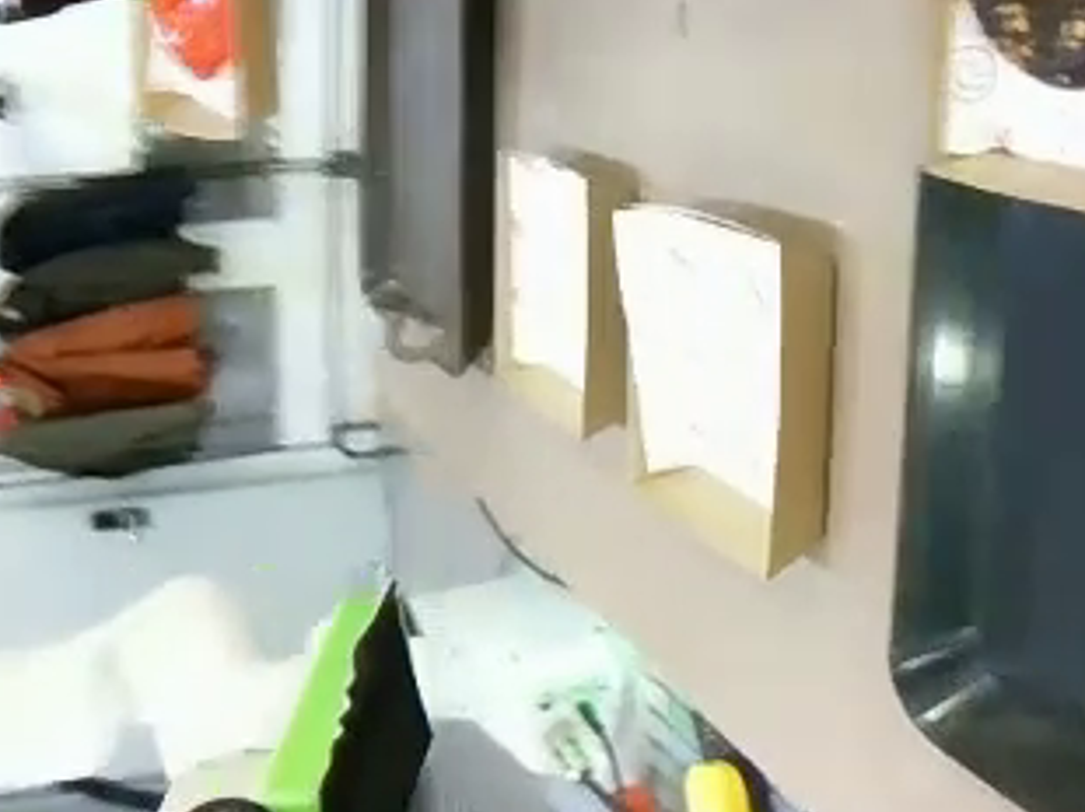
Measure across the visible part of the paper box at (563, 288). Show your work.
Physical size ~ 15.6 cm
Opposite edges: (559, 421), (569, 155)
Size in the image = sqrt((569 - 559)**2 + (421 - 155)**2) = 266 px
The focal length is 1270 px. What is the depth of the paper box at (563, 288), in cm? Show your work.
Distance = focal length * physical size / size in the image = 1270 * 15.6 / 266 = 74.5 cm
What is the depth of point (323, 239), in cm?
444.6
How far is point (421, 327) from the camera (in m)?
0.98
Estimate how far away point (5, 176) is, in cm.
384.4
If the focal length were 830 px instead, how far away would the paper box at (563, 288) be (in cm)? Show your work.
Distance = focal length * physical size / size in the image = 830 * 15.6 / 266 = 48.7 cm
